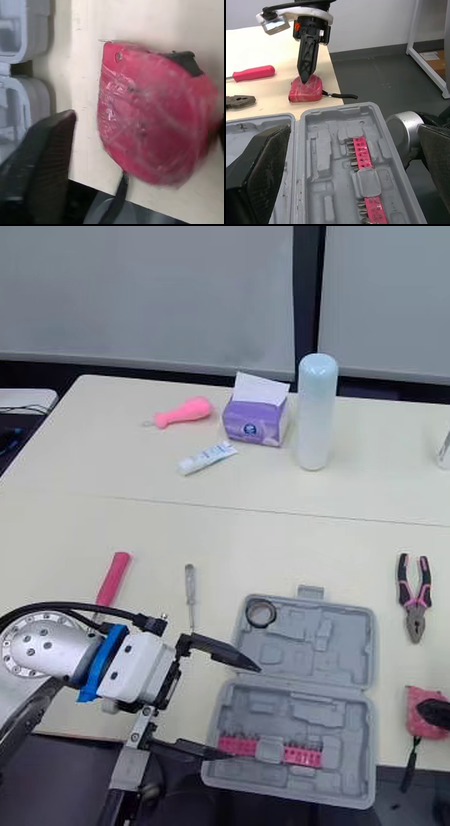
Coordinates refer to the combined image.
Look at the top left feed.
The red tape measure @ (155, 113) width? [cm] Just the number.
5.0

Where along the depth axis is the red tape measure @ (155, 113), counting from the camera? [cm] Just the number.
8.7

